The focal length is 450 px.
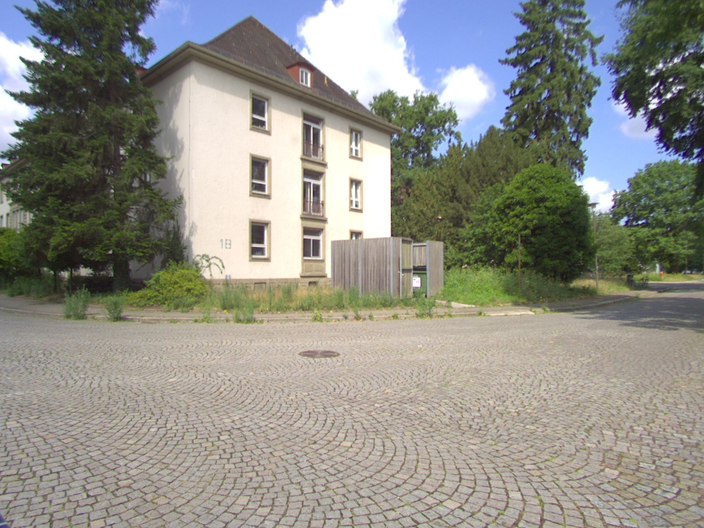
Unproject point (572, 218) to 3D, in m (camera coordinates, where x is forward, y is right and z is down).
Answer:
(23.56, 11.08, -2.21)

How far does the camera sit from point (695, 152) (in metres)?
36.5

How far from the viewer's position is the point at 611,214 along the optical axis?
8008cm

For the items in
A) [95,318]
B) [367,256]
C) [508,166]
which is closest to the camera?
[95,318]

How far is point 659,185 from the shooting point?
6884 cm

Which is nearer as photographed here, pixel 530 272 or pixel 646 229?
pixel 530 272

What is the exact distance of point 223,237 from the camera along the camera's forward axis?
22768mm

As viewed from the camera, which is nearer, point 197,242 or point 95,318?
point 95,318

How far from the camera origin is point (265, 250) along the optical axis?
25073 mm

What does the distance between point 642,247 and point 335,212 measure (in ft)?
191

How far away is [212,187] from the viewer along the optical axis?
22251 millimetres

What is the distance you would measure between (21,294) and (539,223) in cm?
3072

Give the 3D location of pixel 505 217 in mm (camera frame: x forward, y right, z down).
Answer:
(25376, 8366, -2484)

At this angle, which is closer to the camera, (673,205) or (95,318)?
(95,318)

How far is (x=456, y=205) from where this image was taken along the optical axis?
3389 centimetres

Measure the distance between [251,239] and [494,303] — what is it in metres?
12.8

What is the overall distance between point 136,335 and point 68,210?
10.2m

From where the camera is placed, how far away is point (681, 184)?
68588mm

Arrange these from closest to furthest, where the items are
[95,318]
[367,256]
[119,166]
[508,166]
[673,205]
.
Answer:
[95,318] < [367,256] < [119,166] < [508,166] < [673,205]

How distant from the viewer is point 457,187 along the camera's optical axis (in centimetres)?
3503

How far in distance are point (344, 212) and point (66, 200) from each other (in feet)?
54.6

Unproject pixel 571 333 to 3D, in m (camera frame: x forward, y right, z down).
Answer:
(10.73, 5.02, 1.54)

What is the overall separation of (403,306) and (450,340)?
7.24m
